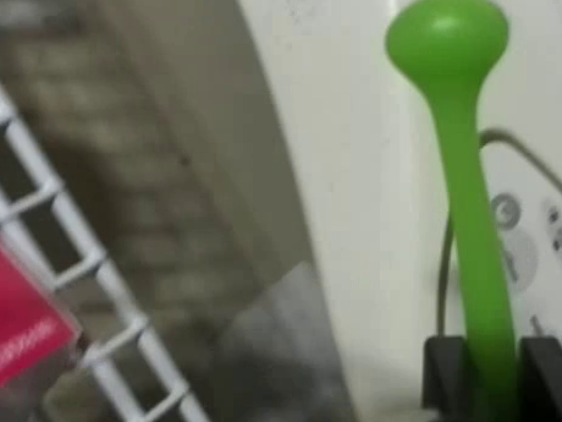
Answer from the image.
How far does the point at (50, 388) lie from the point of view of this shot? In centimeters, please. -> around 29 cm
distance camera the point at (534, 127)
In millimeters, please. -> around 446 mm
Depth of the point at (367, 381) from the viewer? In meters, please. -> around 0.44 m
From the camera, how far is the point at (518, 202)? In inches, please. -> around 17 in
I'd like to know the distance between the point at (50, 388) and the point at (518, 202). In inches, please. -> around 10 in
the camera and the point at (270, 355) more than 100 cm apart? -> no
